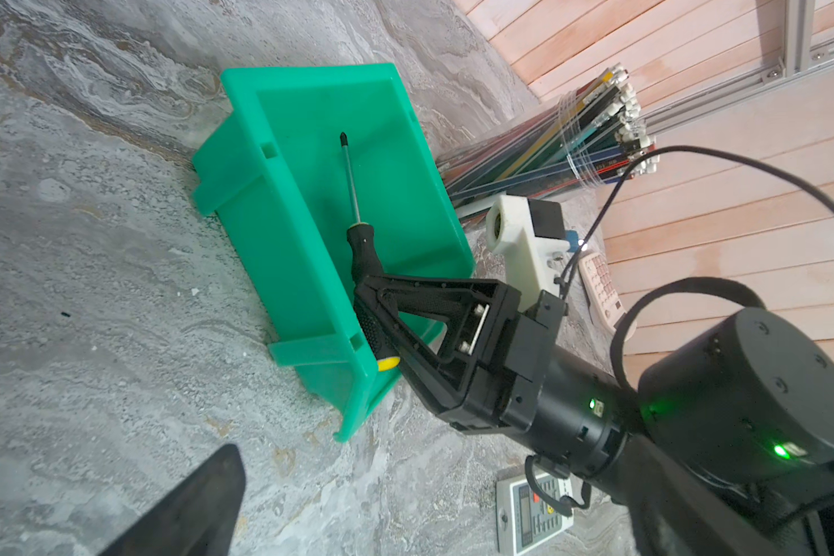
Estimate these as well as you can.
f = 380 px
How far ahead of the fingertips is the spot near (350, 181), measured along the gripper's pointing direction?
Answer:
Around 19.2 centimeters forward.
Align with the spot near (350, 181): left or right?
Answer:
Left, I think.
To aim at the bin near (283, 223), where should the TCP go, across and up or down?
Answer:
7.2 centimeters left and 1.2 centimeters up in the gripper's frame.
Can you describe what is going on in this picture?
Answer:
A black robot gripper is at the handle of a screwdriver in a green plastic bin on a grey marbled surface, with a bundle of thin rods and some devices nearby.
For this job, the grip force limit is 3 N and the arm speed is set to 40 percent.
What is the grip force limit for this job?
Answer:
The grip force limit is 3 N.
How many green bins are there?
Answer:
One
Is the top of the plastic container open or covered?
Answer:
Open
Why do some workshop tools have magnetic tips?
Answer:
A magnetic tip holds a steel screw in place so it is less likely to drop.
